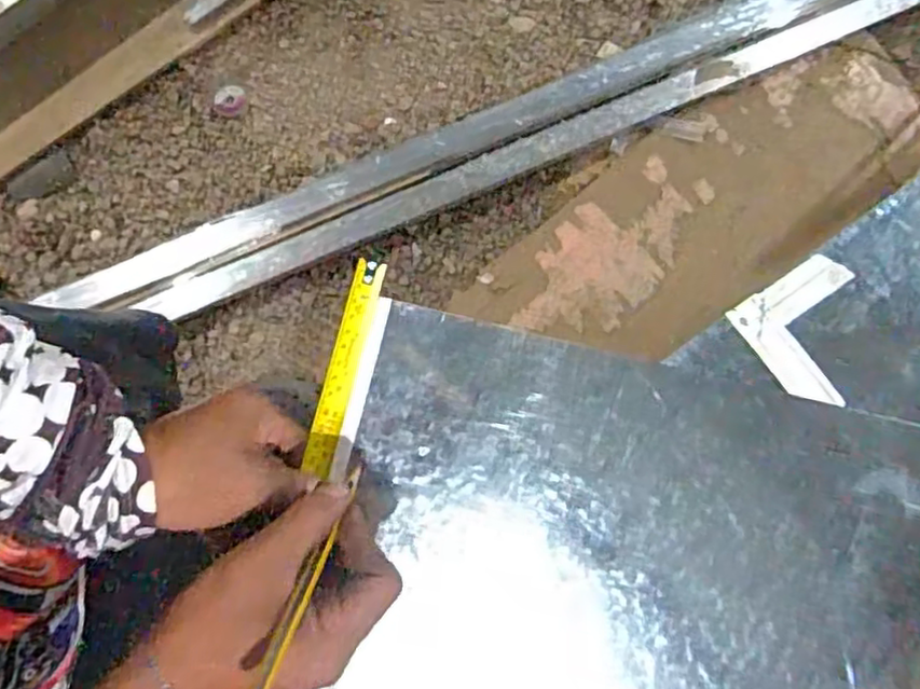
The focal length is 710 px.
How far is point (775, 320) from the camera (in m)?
0.45
